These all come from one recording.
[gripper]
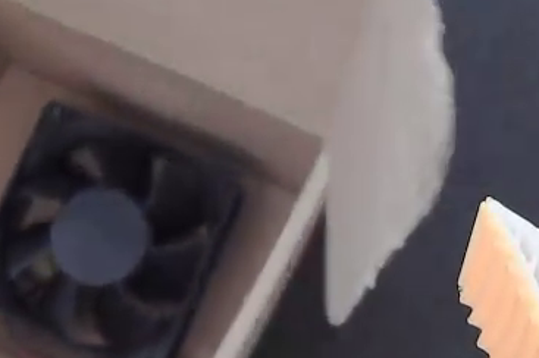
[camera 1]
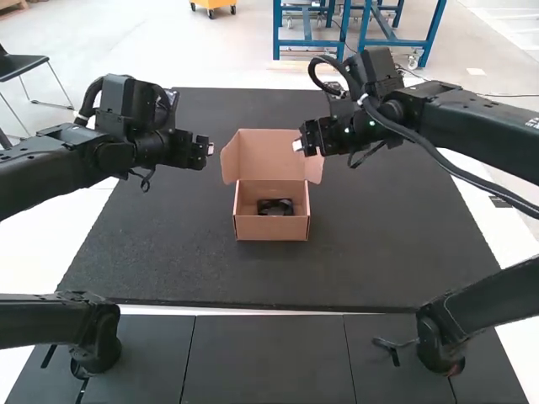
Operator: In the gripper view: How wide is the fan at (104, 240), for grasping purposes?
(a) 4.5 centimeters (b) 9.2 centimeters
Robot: b
